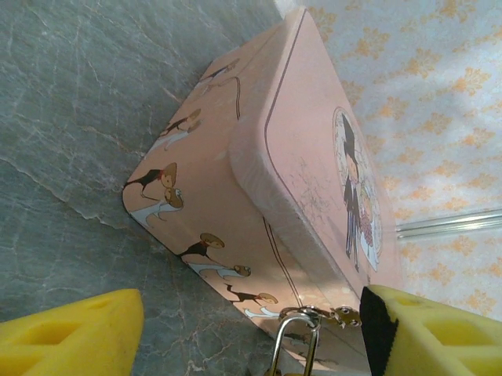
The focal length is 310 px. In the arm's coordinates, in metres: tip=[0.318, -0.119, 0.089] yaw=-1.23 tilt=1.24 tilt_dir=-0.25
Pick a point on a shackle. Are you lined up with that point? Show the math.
Shackle: pixel (292, 345)
Spot straight below the gripper: (95, 312)
Offset right in the image ≈ 0.158 m
Offset up in the image ≈ -0.015 m
Image right, in the arm's axes = (cos(yaw), sin(yaw)) = (cos(-1.23), sin(-1.23)) = (0.334, -0.942)
Image up, in the arm's axes = (-sin(yaw), cos(yaw)) = (0.942, 0.334)
Move = offset right * image right + offset up * image up = 0.158 * (0.334, -0.942) + (-0.015) * (0.942, 0.334) = (0.039, -0.154) m
Goal = tip + move = (0.318, -0.119) + (0.039, -0.154) = (0.357, -0.273) m
Length of the move = sqrt(0.039^2 + (-0.154)^2) = 0.159 m
Lined up (within 0.02 m)? 0.159 >= 0.02, so no
